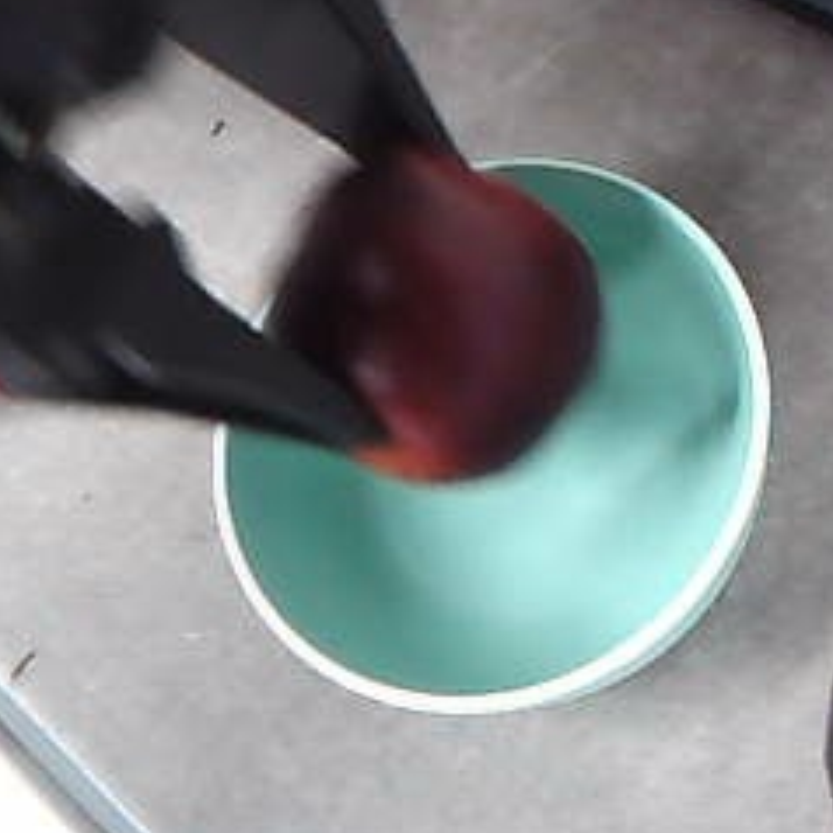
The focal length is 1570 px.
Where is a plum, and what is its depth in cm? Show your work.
Position in the image: (460, 313)
Edges: (318, 199), (543, 424)
Apparent span = sqrt((543 - 318)^2 + (424 - 199)^2) = 318 px
Actual span ≈ 5.5 cm
Distance = focal length * actual span / apparent span = 1570 * 5.5 / 318 = 27.2 cm
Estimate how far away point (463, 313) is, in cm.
26.0
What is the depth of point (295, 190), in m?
0.430
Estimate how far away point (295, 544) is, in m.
0.346
